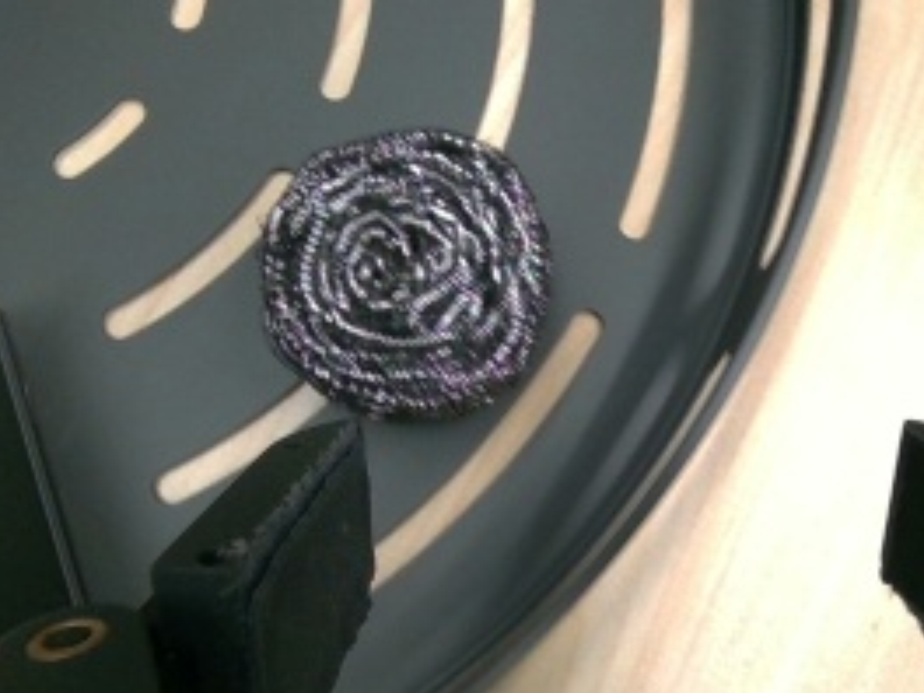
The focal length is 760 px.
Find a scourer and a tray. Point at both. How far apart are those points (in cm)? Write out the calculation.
Scourer: pixel (404, 271), depth ≈ 14.3 cm
Tray: pixel (50, 106), depth ≈ 18.2 cm
Gap in the image plane ≈ 10.6 cm
Depth gap = 18.2 - 14.3 = 3.9 cm
Total distance = √(gap in the image plane² + depth gap²) = √(10.6² + 3.9²) = 11.3 cm
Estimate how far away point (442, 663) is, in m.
0.17
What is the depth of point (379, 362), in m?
0.14
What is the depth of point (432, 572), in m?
0.17
